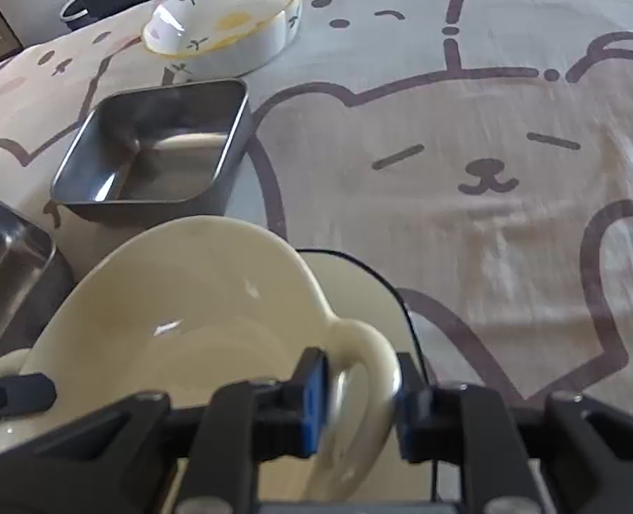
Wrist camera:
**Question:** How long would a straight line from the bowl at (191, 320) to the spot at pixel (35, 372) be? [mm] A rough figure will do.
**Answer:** 77 mm

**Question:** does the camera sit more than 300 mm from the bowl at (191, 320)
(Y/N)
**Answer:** N

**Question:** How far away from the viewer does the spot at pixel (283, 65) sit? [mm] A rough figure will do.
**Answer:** 406 mm

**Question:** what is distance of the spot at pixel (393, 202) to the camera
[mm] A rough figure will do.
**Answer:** 310 mm

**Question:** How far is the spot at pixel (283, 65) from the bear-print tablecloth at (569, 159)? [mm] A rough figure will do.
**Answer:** 237 mm

